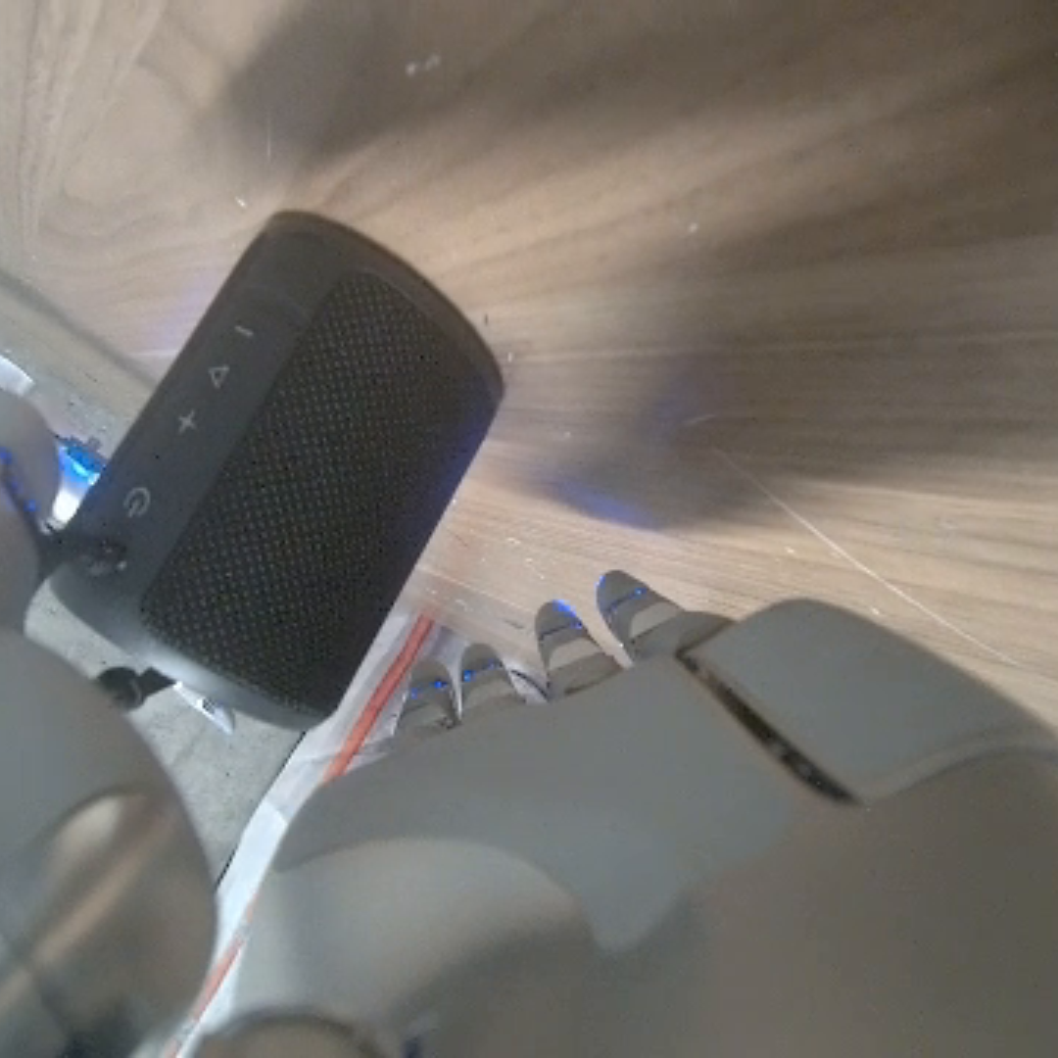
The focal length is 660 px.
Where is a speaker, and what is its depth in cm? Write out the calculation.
Location: (295, 468)
Endpoints: (163, 674), (423, 276)
Size in pixels = sqrt((423 - 163)**2 + (674 - 276)**2) = 475 px
True size ~ 10.1 cm
Distance from the camera = focal length * true size / size in pixels = 660 * 10.1 / 475 = 14.0 cm
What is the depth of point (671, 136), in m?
0.091
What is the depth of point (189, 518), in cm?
13.9
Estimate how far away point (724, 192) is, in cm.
9.4
